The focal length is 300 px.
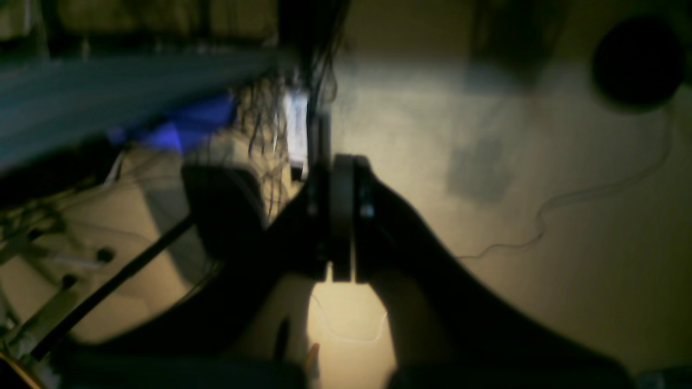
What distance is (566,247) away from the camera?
25.3 cm

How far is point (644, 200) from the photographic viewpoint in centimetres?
22.5

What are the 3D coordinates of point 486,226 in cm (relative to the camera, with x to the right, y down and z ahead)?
(12.2, 2.7, 25.7)

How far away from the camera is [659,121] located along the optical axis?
20.2cm

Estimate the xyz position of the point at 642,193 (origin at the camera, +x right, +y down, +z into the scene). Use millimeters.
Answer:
(227, -1, 223)

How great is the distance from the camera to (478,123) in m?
0.224

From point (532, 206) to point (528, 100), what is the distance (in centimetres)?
8.7

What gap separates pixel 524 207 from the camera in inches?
9.62

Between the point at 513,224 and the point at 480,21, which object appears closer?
the point at 480,21

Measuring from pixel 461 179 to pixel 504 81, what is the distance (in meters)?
0.078

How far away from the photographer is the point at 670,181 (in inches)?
8.51

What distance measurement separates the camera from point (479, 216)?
0.835 feet

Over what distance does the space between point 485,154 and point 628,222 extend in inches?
5.07

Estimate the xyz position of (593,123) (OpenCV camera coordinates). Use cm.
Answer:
(17.7, -5.1, 21.0)

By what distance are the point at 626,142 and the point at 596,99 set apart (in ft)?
0.135

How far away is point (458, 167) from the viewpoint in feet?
0.788

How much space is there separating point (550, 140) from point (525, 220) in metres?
0.069

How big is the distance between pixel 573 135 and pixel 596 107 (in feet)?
0.072

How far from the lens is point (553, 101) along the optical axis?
0.685 ft

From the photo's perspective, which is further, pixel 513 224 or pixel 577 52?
pixel 513 224
